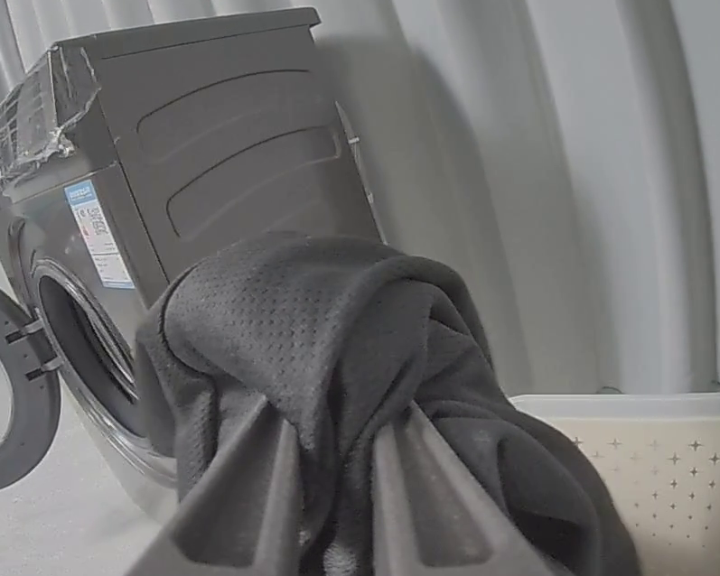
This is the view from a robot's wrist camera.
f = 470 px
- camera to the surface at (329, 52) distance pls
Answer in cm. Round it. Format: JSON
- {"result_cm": 70}
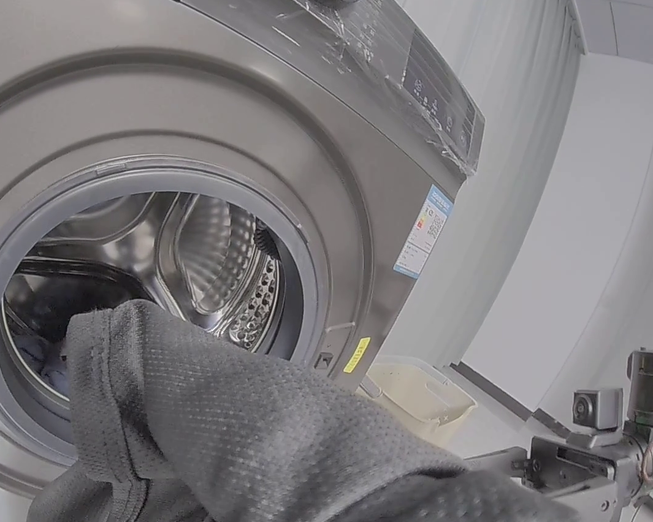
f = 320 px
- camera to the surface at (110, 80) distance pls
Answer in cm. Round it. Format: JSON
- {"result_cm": 15}
